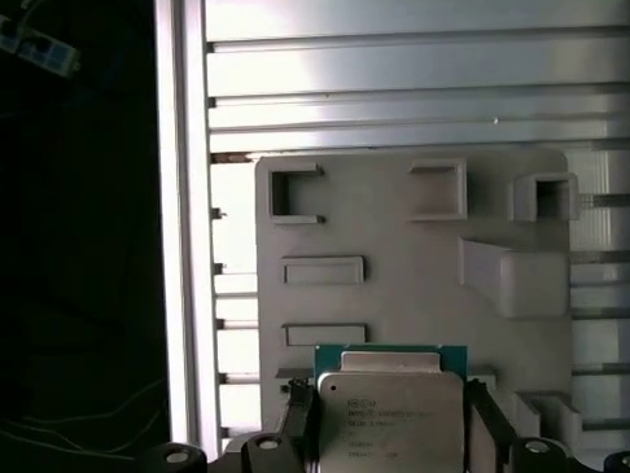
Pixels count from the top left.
camera-to-cpu at (389, 433) distance: 14.4 centimetres
sensor-to-grey fixture plate at (414, 280) distance: 35.5 centimetres
more distant: point (328, 99) or point (127, 249): Point (127, 249)
the ribbed aluminium table at (419, 70) depth: 35.5 centimetres
farther one between point (309, 21) and point (543, 180): Point (309, 21)
true distance the ribbed aluminium table at (419, 70) to the cpu at (389, 433): 27.7 centimetres
point (79, 7) depth estimate: 121.8 centimetres
the grey fixture plate at (414, 280) / point (418, 171) distance: 7.5 centimetres
